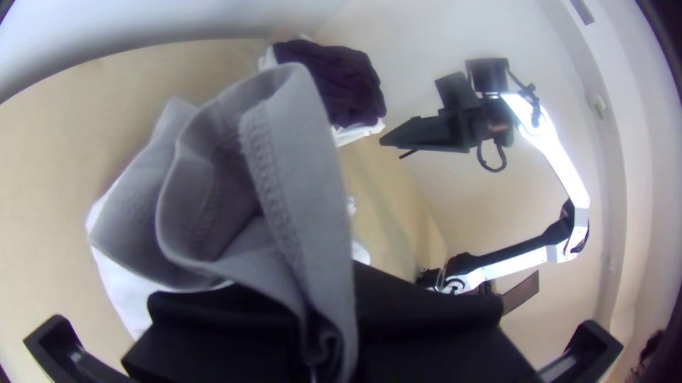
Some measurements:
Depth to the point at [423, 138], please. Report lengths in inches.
That's 10.0 in.
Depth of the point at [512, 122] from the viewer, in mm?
Somewhere near 268 mm.
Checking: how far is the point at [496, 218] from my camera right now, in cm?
101.2 cm.
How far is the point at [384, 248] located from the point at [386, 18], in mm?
I'd say 893 mm.
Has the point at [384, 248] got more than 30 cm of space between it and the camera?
Yep
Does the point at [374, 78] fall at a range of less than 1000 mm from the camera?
Yep
